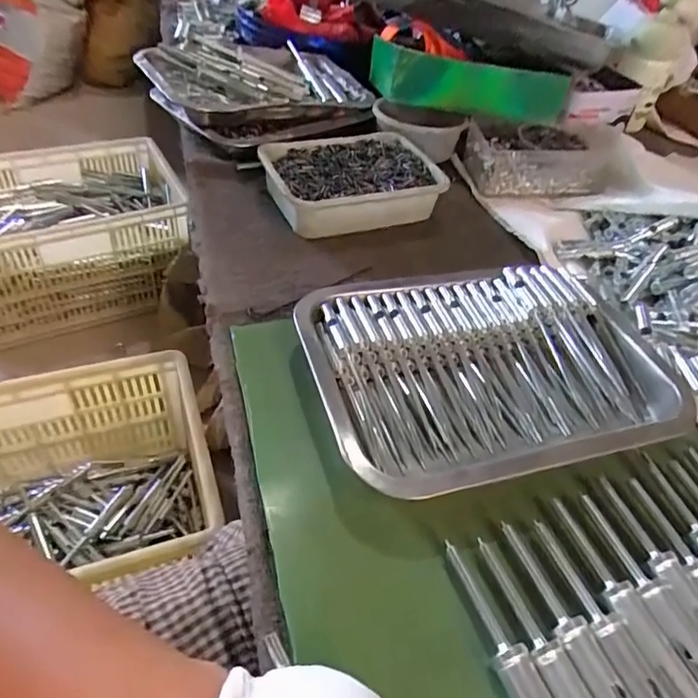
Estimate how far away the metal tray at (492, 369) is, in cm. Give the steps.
Opposite edges: (339, 451), (673, 371)
Real span ≈ 25.5 cm
Apparent span = √((673 - 339)² + (451 - 371)²) = 343 px
Focal length ≈ 540 px
Depth = focal length · real span / apparent span = 540 · 25.5 / 343 = 40.1 cm
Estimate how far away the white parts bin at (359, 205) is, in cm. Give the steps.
Opposite edges: (269, 194), (447, 176)
Real span ≈ 19.1 cm
Apparent span = √((447 - 269)² + (194 - 176)²) = 179 px
Depth = focal length · real span / apparent span = 540 · 19.1 / 179 = 57.6 cm
